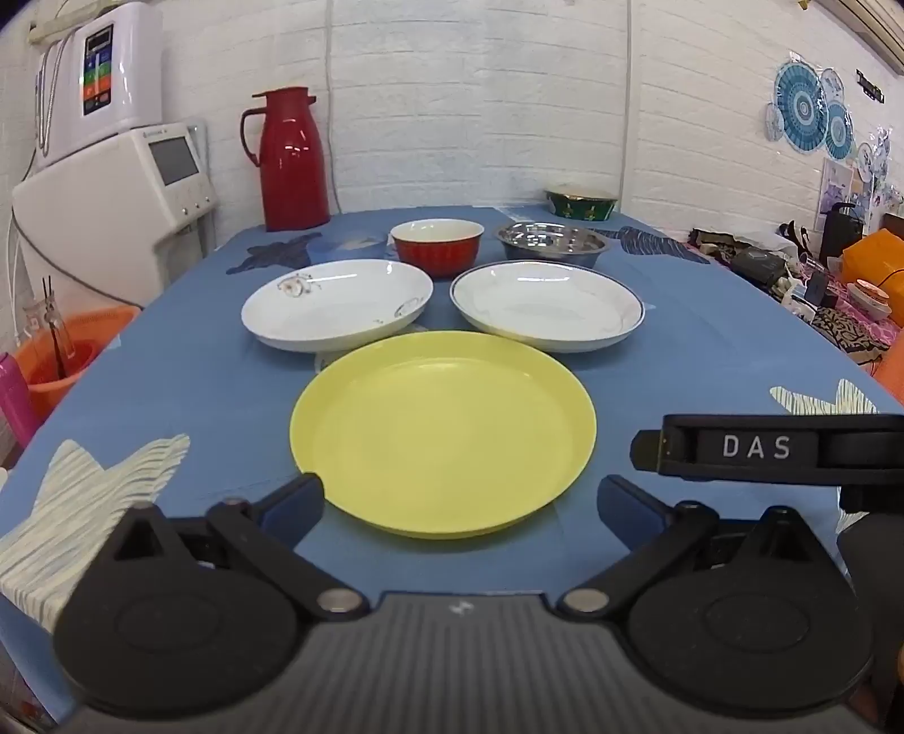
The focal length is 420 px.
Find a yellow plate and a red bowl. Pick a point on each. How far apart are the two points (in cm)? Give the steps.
Yellow plate: pixel (444, 432), depth ~ 25.6 cm
Red bowl: pixel (438, 246), depth ~ 42.7 cm
Gap across the image ~ 17.1 cm
Depth gap = 42.7 - 25.6 = 17.1 cm
Straight-line distance = sqrt(gap across the image**2 + depth gap**2) = sqrt(17.1**2 + 17.1**2) = 24.2 cm
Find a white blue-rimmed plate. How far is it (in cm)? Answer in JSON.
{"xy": [547, 305], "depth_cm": 40.5}
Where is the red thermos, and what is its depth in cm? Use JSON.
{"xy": [291, 161], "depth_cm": 67.5}
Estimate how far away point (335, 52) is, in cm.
64.9
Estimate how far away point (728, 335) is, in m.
0.378
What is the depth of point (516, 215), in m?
0.811
